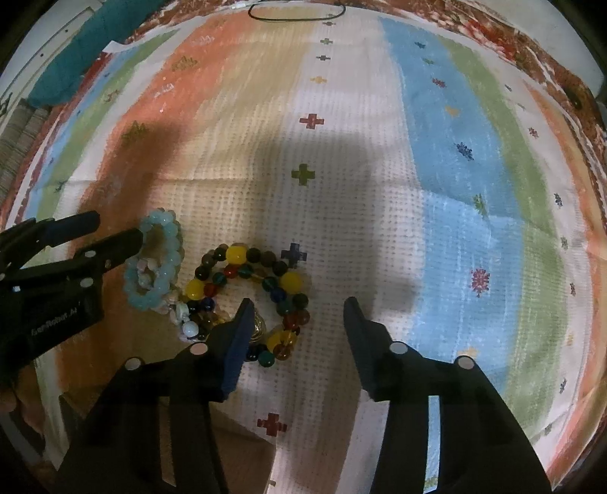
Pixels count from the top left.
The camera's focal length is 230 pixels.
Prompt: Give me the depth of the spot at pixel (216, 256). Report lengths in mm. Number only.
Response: 146

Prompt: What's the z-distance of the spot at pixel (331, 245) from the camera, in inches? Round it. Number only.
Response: 6

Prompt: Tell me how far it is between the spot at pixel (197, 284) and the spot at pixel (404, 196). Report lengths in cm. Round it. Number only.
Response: 15

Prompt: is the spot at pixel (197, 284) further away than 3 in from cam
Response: Yes

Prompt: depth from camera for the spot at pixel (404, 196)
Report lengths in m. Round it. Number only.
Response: 0.15

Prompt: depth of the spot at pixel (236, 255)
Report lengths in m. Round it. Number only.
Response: 0.14

